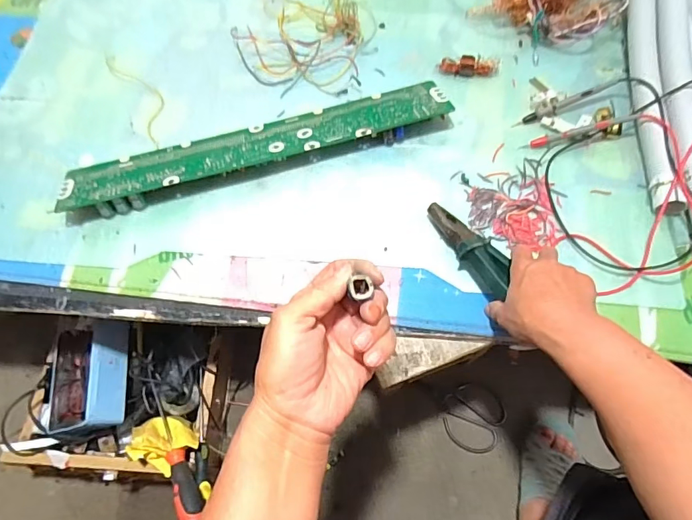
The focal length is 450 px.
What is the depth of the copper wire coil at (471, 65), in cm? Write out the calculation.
Opposite edges: (438, 66), (498, 66)
True size: about 8.4 cm
Apparent size = 498 - 438 = 60 px
Depth = focal length * true size / apparent size = 450 * 8.4 / 60 = 63.0 cm
